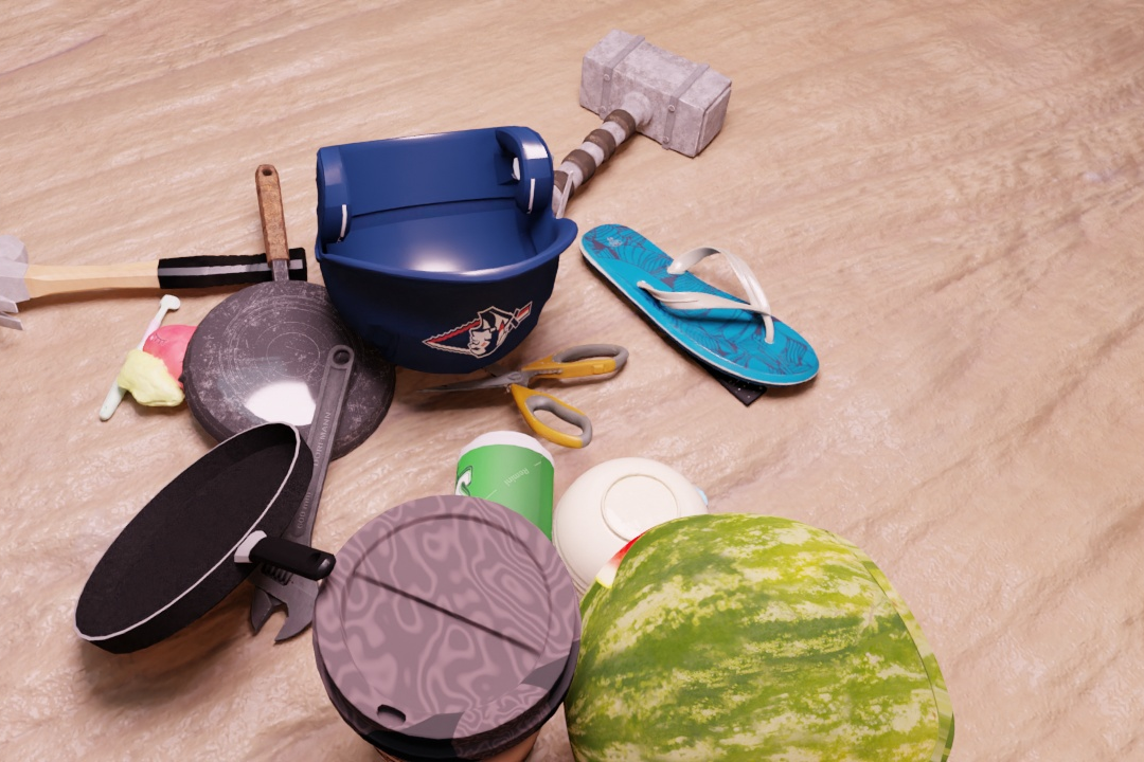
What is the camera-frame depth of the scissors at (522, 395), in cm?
93.1
